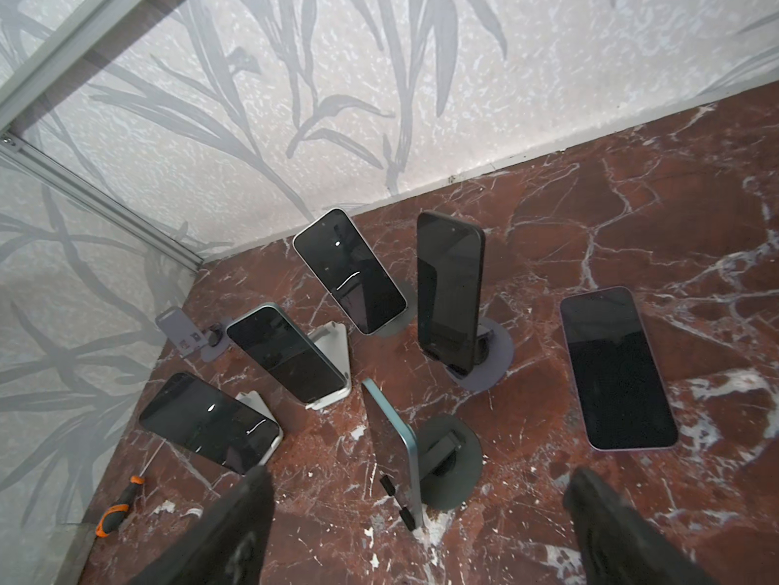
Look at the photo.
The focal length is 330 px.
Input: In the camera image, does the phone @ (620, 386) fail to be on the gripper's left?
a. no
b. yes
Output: b
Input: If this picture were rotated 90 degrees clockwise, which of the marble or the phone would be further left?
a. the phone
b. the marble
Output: a
